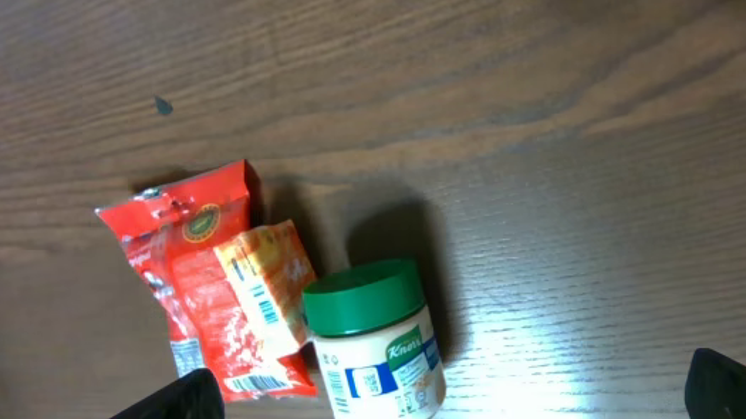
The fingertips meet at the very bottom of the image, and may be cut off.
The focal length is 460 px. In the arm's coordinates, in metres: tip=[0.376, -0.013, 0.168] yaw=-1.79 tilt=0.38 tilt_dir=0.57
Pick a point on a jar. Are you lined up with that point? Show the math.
Jar: at (365, 304)
Where the gripper would land: (528, 243)
Error right in the picture: about -0.074 m
Error up in the picture: about -0.024 m
Picture right, in the arm's axes = (cos(yaw), sin(yaw)) = (cos(-1.79), sin(-1.79)) = (-0.217, -0.976)
Picture up, in the arm's axes = (-sin(yaw), cos(yaw)) = (0.976, -0.217)
Move = error right * picture right + error up * picture up = -0.074 * (-0.217, -0.976) + (-0.024) * (0.976, -0.217) = (-0.007, 0.077) m
Goal = tip + move = (0.376, -0.013) + (-0.007, 0.077) = (0.369, 0.064) m
Length of the move = sqrt((-0.007)^2 + 0.077^2) = 0.077 m
Lined up (within 0.02 m)? 0.077 >= 0.02, so no
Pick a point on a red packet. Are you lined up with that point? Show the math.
Red packet: at (179, 219)
Where the gripper would land: (528, 243)
Error right in the picture: about -0.230 m
Error up in the picture: about 0.007 m
Picture right, in the arm's axes = (cos(yaw), sin(yaw)) = (cos(-1.79), sin(-1.79)) = (-0.217, -0.976)
Picture up, in the arm's axes = (-sin(yaw), cos(yaw)) = (0.976, -0.217)
Move = error right * picture right + error up * picture up = -0.230 * (-0.217, -0.976) + 0.007 * (0.976, -0.217) = (0.057, 0.223) m
Goal = tip + move = (0.376, -0.013) + (0.057, 0.223) = (0.433, 0.210) m
Length of the move = sqrt(0.057^2 + 0.223^2) = 0.230 m
Lined up (within 0.02 m)? 0.230 >= 0.02, so no
